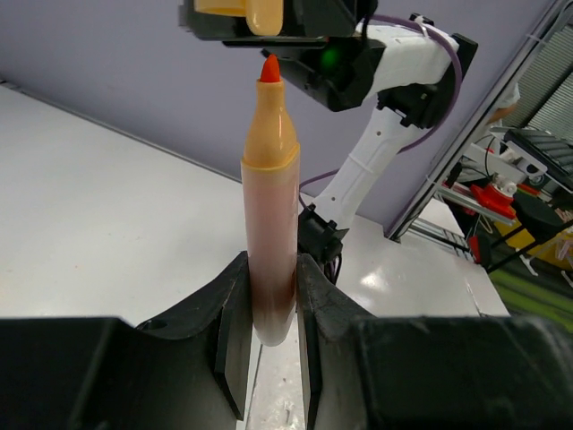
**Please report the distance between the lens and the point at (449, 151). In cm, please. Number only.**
79.2

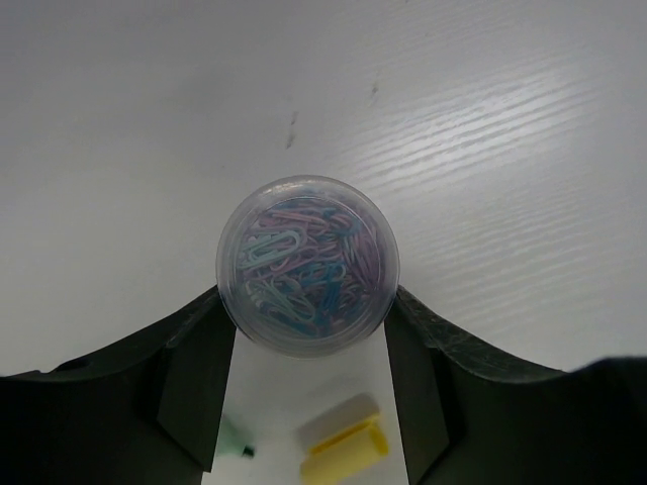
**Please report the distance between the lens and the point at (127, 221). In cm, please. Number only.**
20.1

